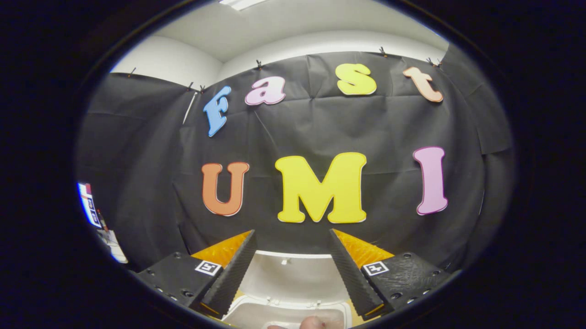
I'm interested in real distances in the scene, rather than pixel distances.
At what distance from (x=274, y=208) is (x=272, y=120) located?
448mm

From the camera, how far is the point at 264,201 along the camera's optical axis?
611 mm

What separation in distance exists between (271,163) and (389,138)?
0.511 m

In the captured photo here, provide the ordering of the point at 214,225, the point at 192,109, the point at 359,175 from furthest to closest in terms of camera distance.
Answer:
1. the point at 192,109
2. the point at 214,225
3. the point at 359,175

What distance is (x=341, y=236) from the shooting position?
12.6 centimetres

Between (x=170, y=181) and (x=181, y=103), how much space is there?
0.717 meters

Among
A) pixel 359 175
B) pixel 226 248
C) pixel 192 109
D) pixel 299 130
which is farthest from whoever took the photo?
pixel 192 109

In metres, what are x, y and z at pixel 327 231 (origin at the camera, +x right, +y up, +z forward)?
(0.128, -0.285, 0.526)

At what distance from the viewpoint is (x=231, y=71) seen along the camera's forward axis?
4.185 ft

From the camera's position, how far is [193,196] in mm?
722

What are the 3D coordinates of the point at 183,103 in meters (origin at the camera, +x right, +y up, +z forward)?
(-0.920, 0.619, 0.815)

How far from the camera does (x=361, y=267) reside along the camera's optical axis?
0.066m

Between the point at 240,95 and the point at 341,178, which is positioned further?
the point at 240,95

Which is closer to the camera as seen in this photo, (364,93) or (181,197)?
(364,93)

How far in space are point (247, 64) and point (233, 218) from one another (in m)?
1.786

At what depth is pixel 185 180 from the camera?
0.750 metres

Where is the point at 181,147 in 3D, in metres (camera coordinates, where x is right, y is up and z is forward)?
(-0.812, 0.176, 0.796)

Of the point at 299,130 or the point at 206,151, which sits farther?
the point at 206,151

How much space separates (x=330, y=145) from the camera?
0.552 meters

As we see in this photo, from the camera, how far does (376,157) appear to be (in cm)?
49.3

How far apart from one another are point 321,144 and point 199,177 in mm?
707

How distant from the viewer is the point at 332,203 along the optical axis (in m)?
0.533

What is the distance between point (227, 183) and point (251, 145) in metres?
0.245
